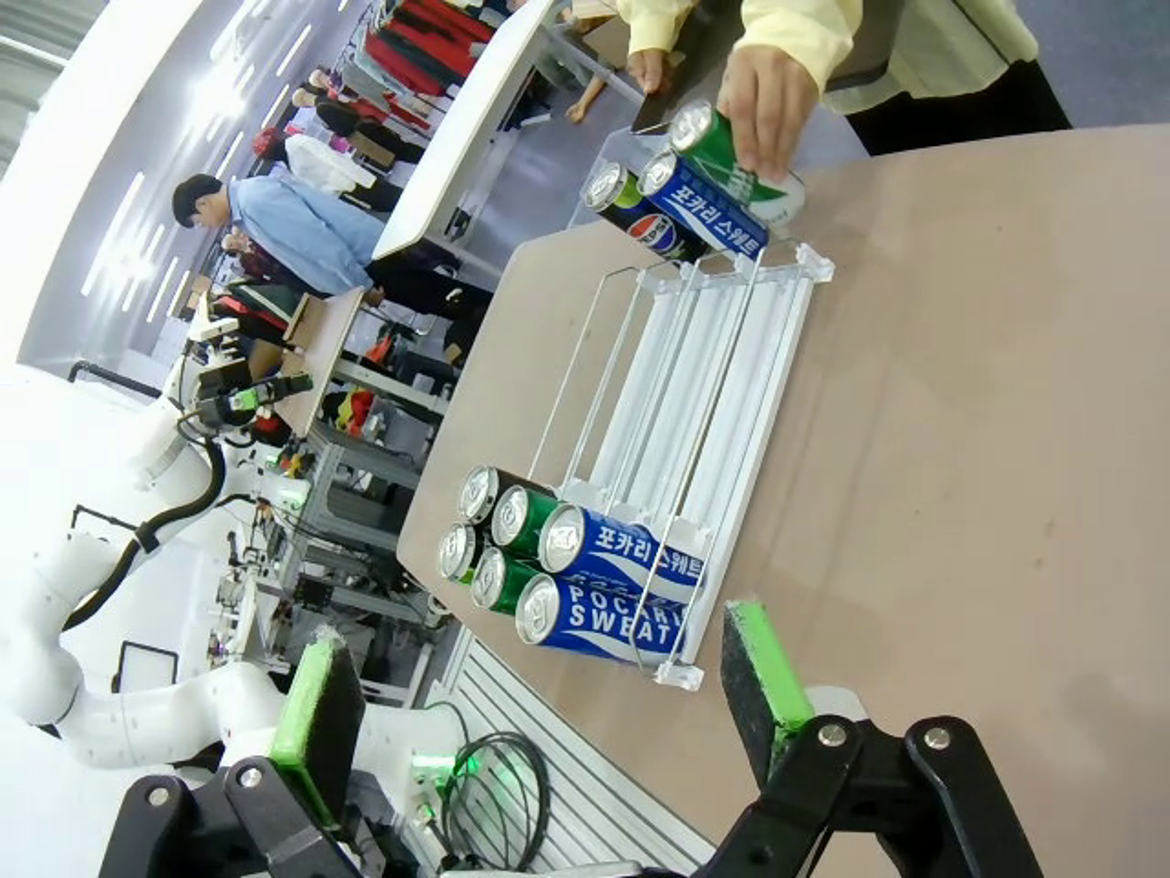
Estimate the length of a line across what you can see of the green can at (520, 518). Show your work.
Actual span ≈ 5.3 cm
Edges: (507, 552), (532, 491)
Span in pixels = √((532 − 507)² + (552 − 491)²) = 66 px
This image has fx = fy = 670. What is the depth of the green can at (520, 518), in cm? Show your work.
Distance from the camera = focal length × actual span / span in pixels = 670 × 5.3 / 66 = 53.8 cm
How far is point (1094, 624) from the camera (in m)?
0.288
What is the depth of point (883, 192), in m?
0.516
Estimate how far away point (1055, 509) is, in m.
0.330
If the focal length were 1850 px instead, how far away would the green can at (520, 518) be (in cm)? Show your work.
Distance from the camera = focal length × actual span / span in pixels = 1850 × 5.3 / 66 = 148.6 cm
